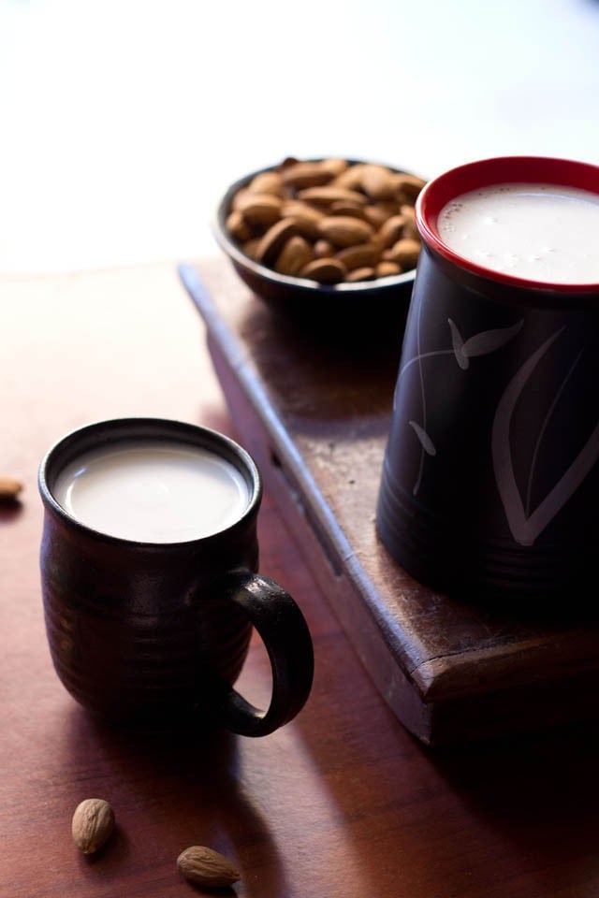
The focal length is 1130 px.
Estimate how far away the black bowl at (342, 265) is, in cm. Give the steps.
Endpoints: (214, 233), (417, 233)
Physical size ≈ 14.3 cm
Size in the image = 417 - 214 = 203 px
Depth = focal length × physical size / size in the image = 1130 × 14.3 / 203 = 79.6 cm
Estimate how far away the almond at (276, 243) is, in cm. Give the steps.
Endpoints: (293, 218), (258, 263)
Physical size ≈ 4.0 cm
Size in the image = √((293 - 258)² + (263 - 218)²) = 57 px
Depth = focal length × physical size / size in the image = 1130 × 4.0 / 57 = 79.3 cm
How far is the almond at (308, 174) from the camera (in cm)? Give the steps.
Endpoints: (284, 184), (333, 172)
Physical size ≈ 3.9 cm
Size in the image = √((333 - 284)² + (184 - 172)²) = 50 px
Depth = focal length × physical size / size in the image = 1130 × 3.9 / 50 = 88.1 cm
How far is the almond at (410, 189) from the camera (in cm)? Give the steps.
Endpoints: (396, 177), (420, 191)
Physical size ≈ 2.2 cm
Size in the image = √((420 - 396)² + (191 - 177)²) = 28 px
Depth = focal length × physical size / size in the image = 1130 × 2.2 / 28 = 88.8 cm
